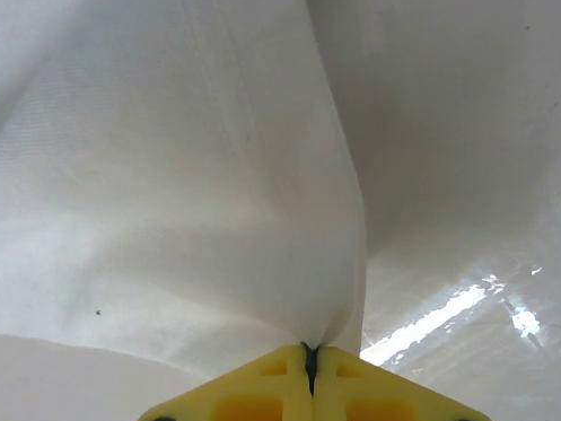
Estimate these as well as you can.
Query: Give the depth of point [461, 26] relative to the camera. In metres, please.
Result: 0.088 meters
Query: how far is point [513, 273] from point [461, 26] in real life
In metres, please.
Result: 0.057 meters
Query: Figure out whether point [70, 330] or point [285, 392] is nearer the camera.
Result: Point [285, 392]
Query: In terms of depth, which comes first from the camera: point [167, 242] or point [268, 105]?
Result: Point [268, 105]
